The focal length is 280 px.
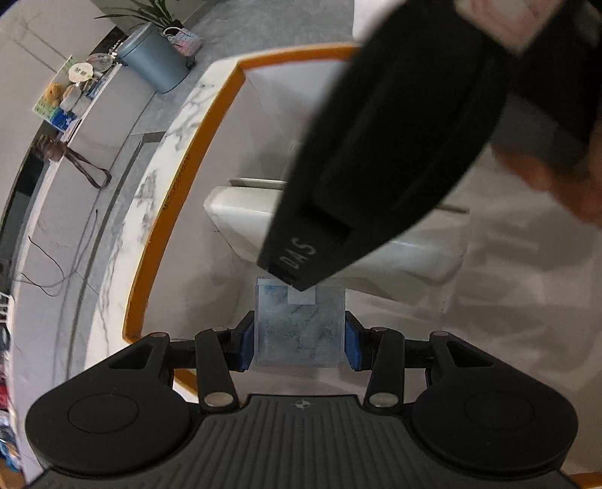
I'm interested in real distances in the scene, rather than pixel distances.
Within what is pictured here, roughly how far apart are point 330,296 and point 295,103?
17.4 centimetres

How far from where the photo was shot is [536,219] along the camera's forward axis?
0.529 ft

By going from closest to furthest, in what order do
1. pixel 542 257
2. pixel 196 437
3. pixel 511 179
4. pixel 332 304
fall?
pixel 196 437 → pixel 332 304 → pixel 542 257 → pixel 511 179

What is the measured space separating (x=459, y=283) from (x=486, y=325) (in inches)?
1.47

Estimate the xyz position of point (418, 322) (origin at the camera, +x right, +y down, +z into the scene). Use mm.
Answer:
(81, 50, 180)

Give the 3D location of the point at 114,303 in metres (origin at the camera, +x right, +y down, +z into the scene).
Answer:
(-0.246, 0.069, 0.303)

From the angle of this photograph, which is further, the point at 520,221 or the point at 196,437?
the point at 520,221

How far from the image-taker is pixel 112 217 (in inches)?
42.80

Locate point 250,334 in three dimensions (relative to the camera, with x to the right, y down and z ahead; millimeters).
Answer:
(-23, 37, 120)

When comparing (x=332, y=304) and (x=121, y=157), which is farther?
(x=121, y=157)

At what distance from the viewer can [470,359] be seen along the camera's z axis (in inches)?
2.95

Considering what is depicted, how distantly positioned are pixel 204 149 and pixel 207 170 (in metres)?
0.015

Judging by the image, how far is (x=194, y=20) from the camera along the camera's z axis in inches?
59.81

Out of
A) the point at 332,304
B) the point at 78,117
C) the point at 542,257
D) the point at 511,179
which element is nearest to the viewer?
the point at 332,304

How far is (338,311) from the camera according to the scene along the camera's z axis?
0.125 m

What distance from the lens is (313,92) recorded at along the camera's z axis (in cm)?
20.1

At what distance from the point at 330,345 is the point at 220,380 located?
0.213ft

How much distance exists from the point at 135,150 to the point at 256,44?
0.804m

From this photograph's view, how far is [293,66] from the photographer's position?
0.175 metres

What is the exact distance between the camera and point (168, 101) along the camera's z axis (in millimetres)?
1201

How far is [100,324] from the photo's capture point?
30.6 centimetres

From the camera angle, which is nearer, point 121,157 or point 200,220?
point 200,220

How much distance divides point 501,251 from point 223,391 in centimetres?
20.0
